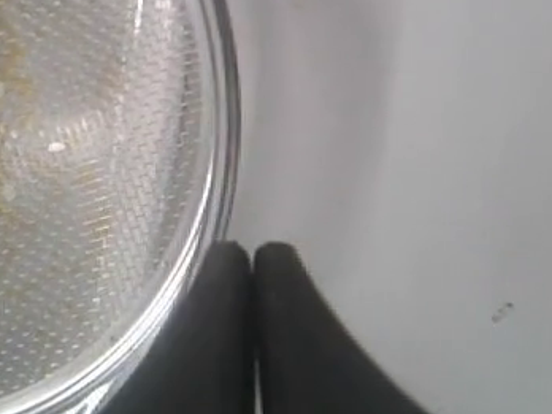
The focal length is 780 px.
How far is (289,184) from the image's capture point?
0.745 feet

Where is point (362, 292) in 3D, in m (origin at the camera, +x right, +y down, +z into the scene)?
(0.025, 0.025, 0.234)

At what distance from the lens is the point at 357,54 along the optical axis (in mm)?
220

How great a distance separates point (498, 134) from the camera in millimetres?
225

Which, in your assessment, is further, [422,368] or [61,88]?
[422,368]

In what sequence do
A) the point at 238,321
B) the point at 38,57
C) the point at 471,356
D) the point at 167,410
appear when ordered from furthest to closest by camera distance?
the point at 471,356
the point at 38,57
the point at 238,321
the point at 167,410

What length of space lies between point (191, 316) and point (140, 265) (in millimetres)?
133

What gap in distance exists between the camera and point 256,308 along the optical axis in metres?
0.106

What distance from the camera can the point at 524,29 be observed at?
0.719 ft

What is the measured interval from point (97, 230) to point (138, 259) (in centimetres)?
1.5

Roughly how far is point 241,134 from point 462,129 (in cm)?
6.3

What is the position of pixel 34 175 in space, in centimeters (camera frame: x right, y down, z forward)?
(-7.0, -0.9, 22.3)

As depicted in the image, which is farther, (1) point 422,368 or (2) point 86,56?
(1) point 422,368

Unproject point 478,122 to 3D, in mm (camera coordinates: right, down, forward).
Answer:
(57, -24, 224)

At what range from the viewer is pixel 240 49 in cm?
21.9

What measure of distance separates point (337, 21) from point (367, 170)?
0.143 ft

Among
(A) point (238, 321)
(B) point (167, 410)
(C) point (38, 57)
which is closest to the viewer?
(B) point (167, 410)

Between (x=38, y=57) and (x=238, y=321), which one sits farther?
(x=38, y=57)

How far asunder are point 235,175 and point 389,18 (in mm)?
62

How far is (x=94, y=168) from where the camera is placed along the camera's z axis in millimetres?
222

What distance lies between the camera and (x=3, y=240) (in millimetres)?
226

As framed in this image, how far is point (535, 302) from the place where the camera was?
0.773 ft

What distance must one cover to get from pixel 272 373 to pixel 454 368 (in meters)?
0.158
